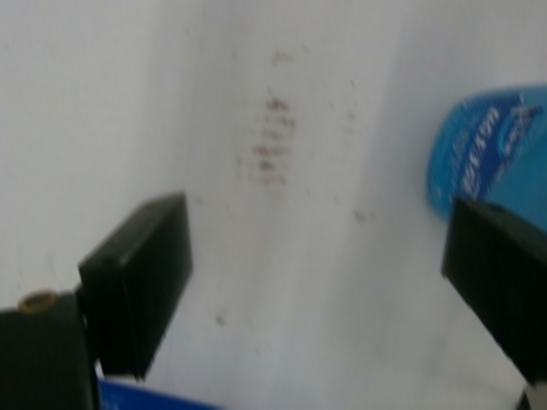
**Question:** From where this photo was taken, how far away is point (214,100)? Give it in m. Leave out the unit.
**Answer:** 0.276

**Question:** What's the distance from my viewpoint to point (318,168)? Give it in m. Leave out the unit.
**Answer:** 0.278

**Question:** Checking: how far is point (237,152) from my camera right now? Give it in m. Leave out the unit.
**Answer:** 0.282

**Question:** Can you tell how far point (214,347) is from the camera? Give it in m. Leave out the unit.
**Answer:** 0.316

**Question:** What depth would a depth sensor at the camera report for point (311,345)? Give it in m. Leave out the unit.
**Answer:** 0.307

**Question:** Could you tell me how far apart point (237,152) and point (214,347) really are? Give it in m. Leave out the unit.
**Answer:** 0.166

